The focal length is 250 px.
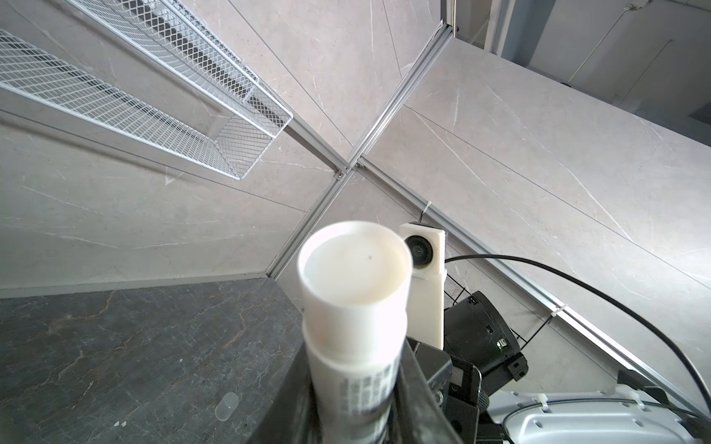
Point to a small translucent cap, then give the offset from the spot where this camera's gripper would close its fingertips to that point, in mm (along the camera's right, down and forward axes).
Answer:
[227,405], offset (-197, 231, 288)

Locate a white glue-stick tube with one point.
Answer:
(353,308)

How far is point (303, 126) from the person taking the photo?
0.566 meters

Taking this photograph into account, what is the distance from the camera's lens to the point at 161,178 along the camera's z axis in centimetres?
42.5

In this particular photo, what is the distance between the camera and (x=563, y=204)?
616mm

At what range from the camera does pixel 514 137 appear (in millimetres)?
682

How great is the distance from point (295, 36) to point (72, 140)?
1.181ft

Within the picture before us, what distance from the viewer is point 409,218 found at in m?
0.742

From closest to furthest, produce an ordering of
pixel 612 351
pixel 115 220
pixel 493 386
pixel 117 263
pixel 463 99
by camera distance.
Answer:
pixel 493 386, pixel 115 220, pixel 117 263, pixel 612 351, pixel 463 99

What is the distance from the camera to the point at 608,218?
580 mm

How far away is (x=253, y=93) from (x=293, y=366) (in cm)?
43.5

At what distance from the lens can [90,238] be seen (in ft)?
1.288

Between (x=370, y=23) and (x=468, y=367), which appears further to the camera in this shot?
(x=370, y=23)

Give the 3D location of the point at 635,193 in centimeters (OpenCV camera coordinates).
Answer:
(64.5, -3.5, 57.0)

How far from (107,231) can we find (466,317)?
0.542 metres

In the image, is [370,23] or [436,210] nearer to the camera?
[370,23]

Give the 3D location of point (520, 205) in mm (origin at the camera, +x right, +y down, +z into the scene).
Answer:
(433, -12, 650)

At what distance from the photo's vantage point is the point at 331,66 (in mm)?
556

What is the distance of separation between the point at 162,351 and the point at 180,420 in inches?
4.29
